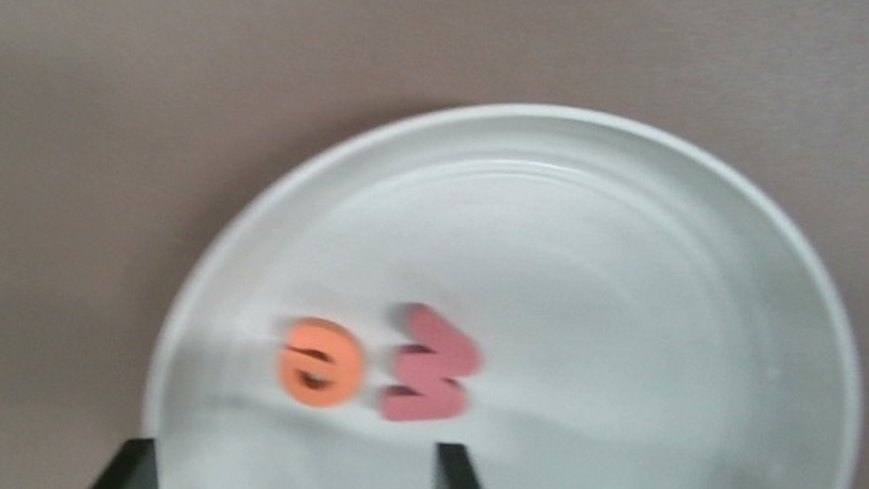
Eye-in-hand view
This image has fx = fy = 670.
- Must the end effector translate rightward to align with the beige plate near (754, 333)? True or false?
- True.
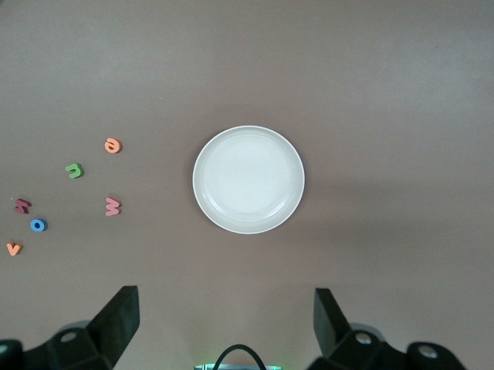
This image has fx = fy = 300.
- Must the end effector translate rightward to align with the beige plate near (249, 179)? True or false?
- True.
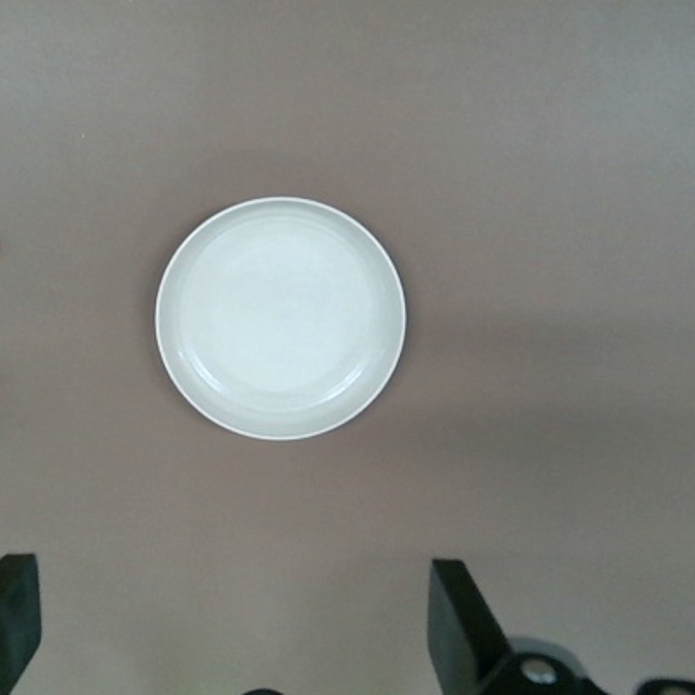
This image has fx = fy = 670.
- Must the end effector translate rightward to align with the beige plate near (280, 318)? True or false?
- True.
